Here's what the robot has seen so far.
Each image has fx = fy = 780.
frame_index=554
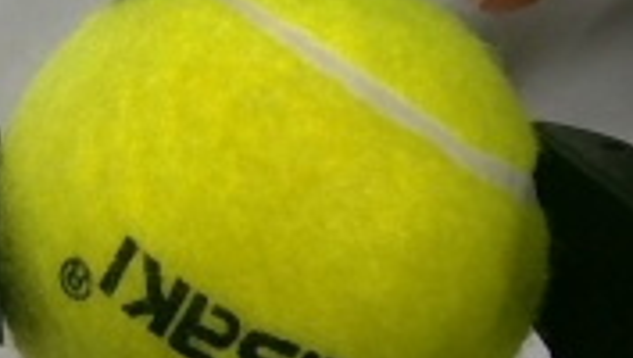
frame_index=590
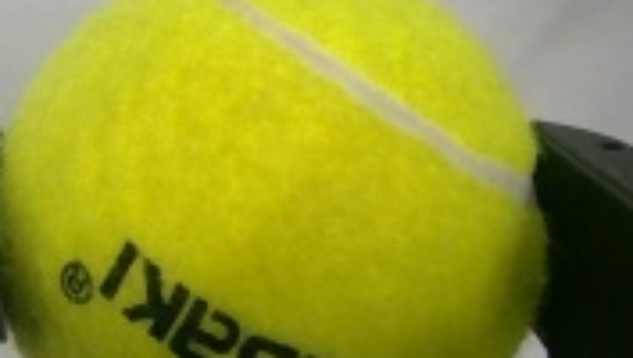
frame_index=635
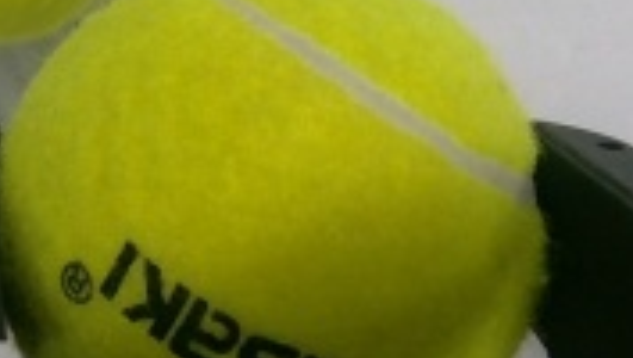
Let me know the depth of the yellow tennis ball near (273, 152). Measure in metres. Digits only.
0.064
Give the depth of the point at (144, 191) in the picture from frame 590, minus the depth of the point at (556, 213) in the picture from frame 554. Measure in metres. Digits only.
-0.023
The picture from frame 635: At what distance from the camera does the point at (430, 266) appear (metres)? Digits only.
0.069
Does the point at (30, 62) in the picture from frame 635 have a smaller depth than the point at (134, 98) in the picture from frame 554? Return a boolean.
false
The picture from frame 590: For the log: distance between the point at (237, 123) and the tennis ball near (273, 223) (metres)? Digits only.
0.009
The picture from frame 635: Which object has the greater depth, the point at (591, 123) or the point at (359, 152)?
point at (591, 123)
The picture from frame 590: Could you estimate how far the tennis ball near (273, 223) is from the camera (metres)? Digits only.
0.064
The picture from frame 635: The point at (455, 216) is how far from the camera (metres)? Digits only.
0.070
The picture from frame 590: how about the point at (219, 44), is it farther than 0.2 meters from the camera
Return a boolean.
false
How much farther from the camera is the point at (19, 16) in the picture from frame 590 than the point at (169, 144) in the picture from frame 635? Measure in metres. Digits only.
0.103
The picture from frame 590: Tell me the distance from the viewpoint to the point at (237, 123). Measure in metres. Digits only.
0.065
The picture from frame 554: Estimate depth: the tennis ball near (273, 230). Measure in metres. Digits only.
0.064
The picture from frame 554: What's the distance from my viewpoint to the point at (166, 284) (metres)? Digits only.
0.065
